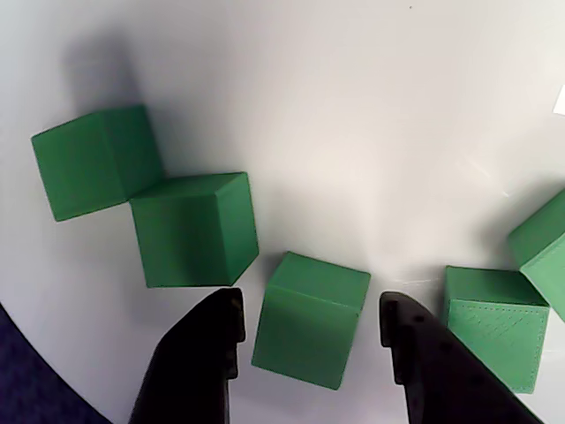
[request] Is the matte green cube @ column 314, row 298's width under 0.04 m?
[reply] Yes.
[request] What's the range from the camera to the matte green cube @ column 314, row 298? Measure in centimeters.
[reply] 10.2
